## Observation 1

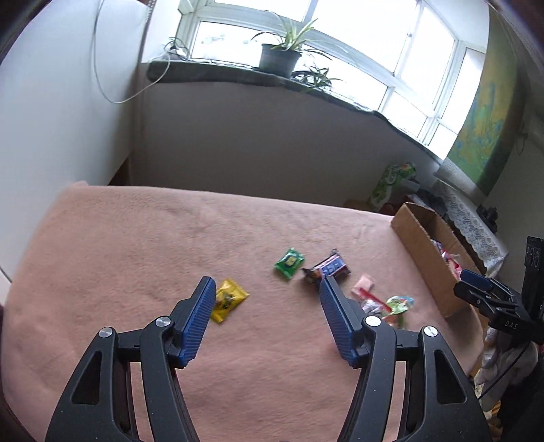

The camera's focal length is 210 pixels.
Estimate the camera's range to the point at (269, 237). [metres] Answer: 0.286
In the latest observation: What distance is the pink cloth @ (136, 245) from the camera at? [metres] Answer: 0.213
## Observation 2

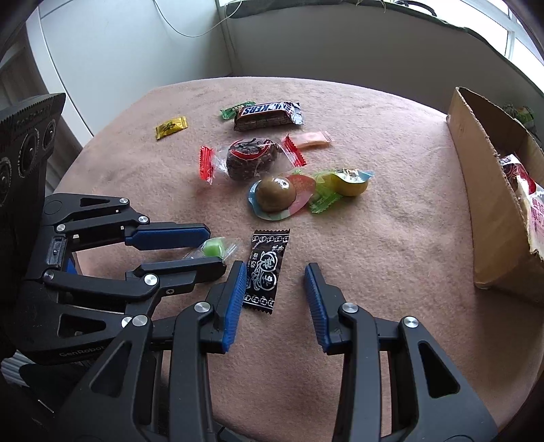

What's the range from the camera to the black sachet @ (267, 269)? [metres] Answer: 0.121
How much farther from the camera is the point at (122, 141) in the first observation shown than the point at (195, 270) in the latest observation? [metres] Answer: 0.375
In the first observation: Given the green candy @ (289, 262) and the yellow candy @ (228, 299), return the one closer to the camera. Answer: yellow candy
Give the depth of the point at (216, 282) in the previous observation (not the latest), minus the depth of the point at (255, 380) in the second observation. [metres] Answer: 0.123
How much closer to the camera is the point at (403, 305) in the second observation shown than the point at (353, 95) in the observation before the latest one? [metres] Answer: 1.227
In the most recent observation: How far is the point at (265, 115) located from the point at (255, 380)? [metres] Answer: 0.230
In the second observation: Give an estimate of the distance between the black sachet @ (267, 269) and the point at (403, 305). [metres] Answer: 0.089
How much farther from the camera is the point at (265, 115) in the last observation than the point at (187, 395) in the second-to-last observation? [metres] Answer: 0.087
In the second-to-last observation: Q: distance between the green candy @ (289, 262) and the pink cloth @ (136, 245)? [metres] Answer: 0.189
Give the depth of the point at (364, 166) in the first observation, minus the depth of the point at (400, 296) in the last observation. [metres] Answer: 0.764
